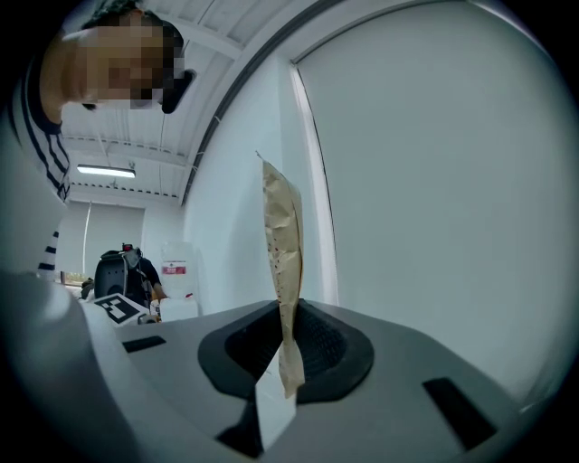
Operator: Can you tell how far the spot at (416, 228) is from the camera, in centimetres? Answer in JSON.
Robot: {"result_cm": 23.5}
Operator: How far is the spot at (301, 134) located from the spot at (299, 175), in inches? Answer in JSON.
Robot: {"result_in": 8.1}
